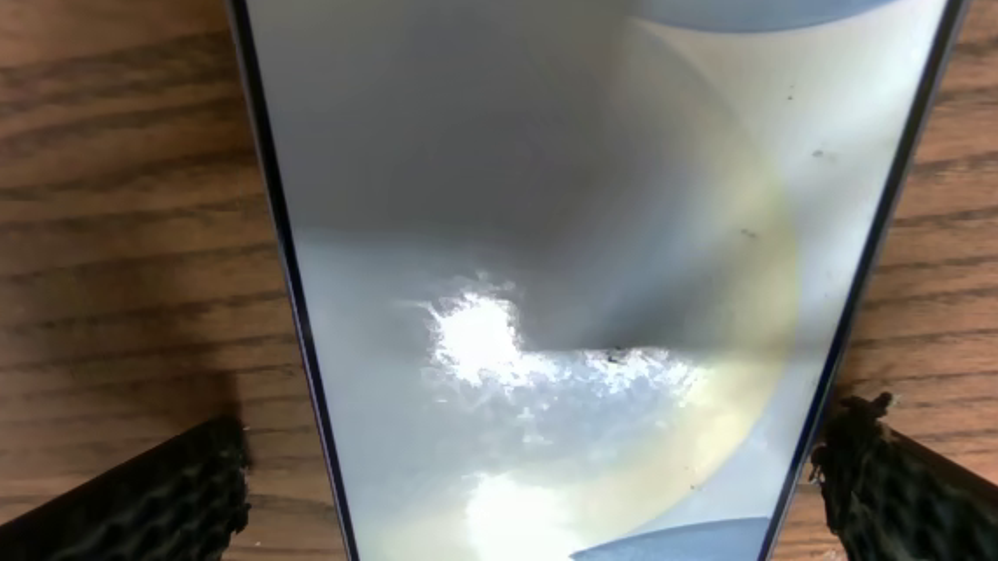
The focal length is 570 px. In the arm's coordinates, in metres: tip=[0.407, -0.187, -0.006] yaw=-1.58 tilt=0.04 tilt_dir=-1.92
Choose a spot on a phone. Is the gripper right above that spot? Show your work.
Phone: at (586, 194)
Going straight down, the gripper lands at: (511, 448)
Offset right in the picture ≈ 0.009 m
Offset up in the picture ≈ 0.047 m
Picture right, in the arm's axes = (cos(yaw), sin(yaw)) = (cos(-1.58), sin(-1.58)) = (-0.009, -1.000)
Picture up, in the arm's axes = (-sin(yaw), cos(yaw)) = (1.000, -0.009)
Move = offset right × picture right + offset up × picture up = 0.009 × (-0.009, -1.000) + 0.047 × (1.000, -0.009) = (0.047, -0.009) m
New position = tip + move = (0.407, -0.187) + (0.047, -0.009) = (0.454, -0.196) m
Distance to move = √(0.047² + (-0.009)²) = 0.048 m
Lined up (within 0.02 m)? 0.048 ≥ 0.02, so no
